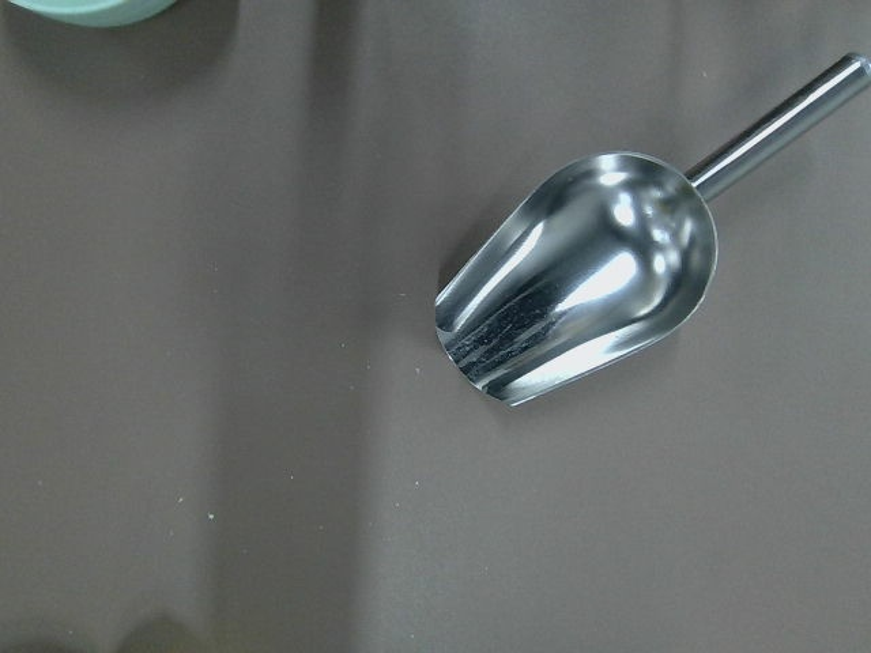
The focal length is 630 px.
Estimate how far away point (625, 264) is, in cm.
32.3
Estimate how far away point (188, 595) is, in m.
0.357
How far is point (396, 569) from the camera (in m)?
0.353
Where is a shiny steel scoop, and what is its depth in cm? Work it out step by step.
Pixel: (584, 279)
Opposite edges: (631, 152), (700, 300)
Size in pixels = sqrt((700 - 631)^2 + (300 - 152)^2) = 163 px
Physical size ≈ 8.0 cm
Distance = focal length * physical size / size in pixels = 630 * 8.0 / 163 = 30.9 cm
